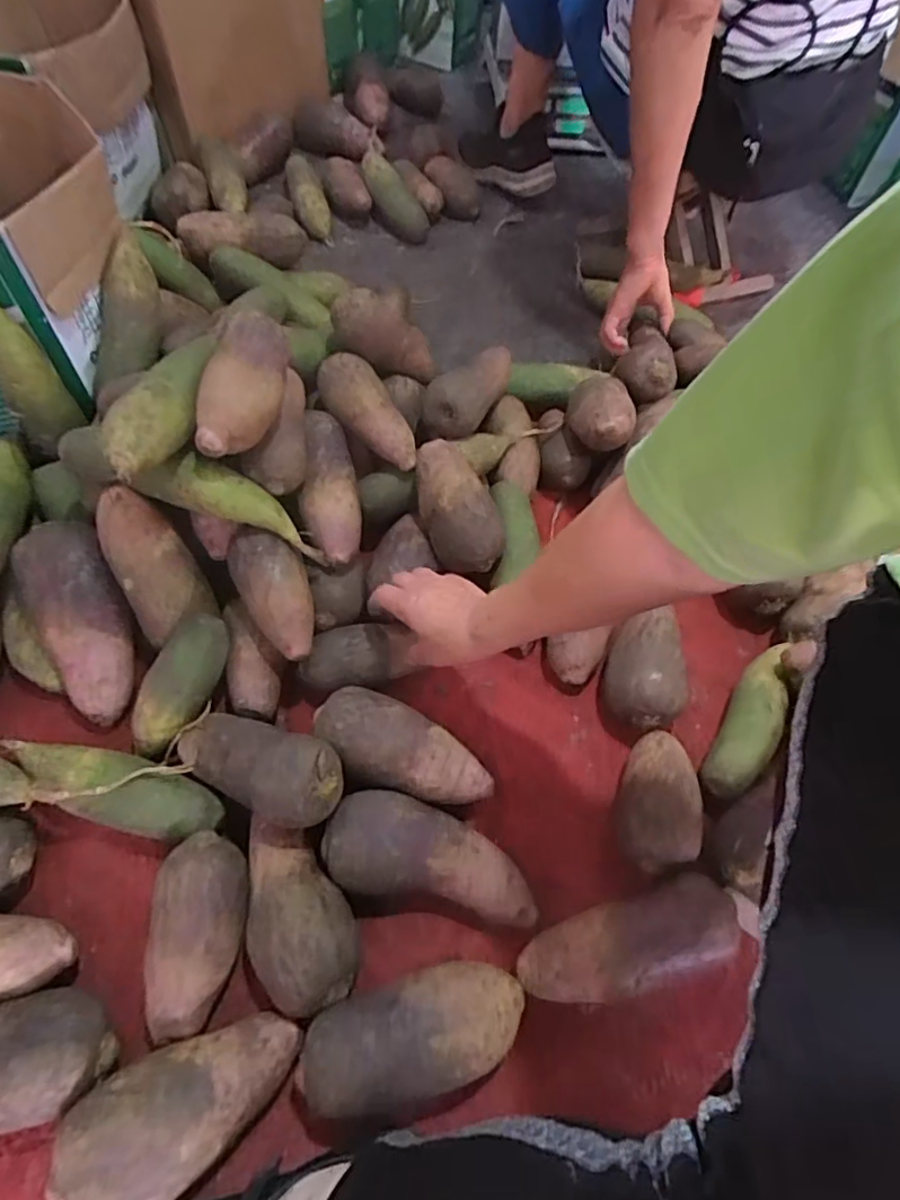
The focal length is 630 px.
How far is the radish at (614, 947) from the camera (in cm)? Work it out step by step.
Endpoints: (523, 987), (736, 909)
Actual size ~ 18.2 cm
Size in the image = sqrt((736 - 523)**2 + (987 - 909)**2) = 227 px
Distance = focal length * actual size / size in the image = 630 * 18.2 / 227 = 50.5 cm
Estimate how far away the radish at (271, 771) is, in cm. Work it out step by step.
Endpoints: (177, 746), (343, 792)
Actual size ~ 14.1 cm
Size in the image = sqrt((343 - 177)**2 + (792 - 746)**2) = 172 px
Distance = focal length * actual size / size in the image = 630 * 14.1 / 172 = 51.6 cm
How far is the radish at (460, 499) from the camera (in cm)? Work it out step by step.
Endpoints: (428, 442), (482, 573)
Actual size ~ 14.8 cm
Size in the image = sqrt((482 - 428)**2 + (573 - 442)**2) = 142 px
Distance = focal length * actual size / size in the image = 630 * 14.8 / 142 = 65.7 cm
